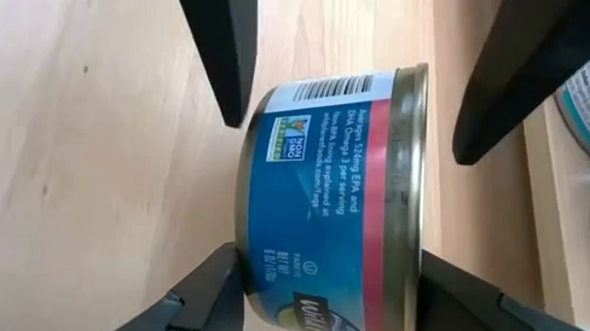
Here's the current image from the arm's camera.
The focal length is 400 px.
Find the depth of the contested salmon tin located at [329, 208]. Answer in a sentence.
Measured from the camera, the contested salmon tin located at [329, 208] is 8.5 cm away.

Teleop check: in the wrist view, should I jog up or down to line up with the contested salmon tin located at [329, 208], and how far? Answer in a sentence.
Relative to where the jaws point in the wrist view, the contested salmon tin located at [329, 208] is 2.3 cm up.

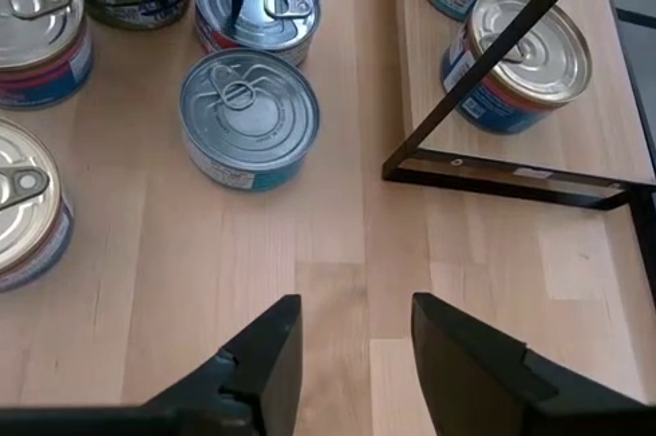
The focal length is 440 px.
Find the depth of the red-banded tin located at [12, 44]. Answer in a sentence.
Measured from the camera, the red-banded tin located at [12, 44] is 23.0 cm away.

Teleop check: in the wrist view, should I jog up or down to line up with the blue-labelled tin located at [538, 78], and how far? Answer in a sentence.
Relative to where the jaws point in the wrist view, the blue-labelled tin located at [538, 78] is 5.5 cm up.

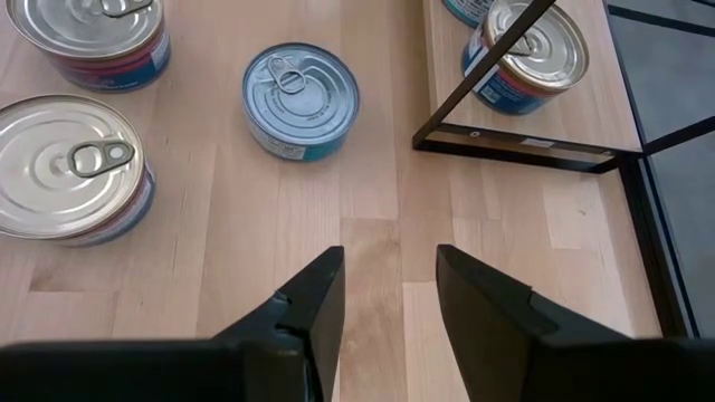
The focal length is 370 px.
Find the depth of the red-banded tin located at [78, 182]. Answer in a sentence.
Measured from the camera, the red-banded tin located at [78, 182] is 20.3 cm away.

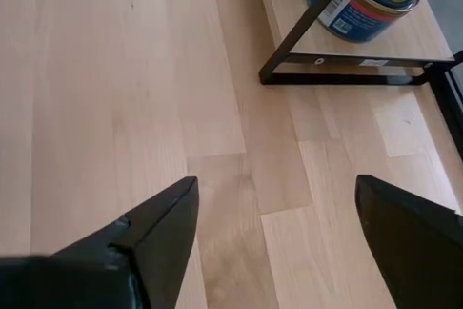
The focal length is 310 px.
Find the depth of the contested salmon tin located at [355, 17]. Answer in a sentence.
Measured from the camera, the contested salmon tin located at [355, 17] is 23.6 cm away.

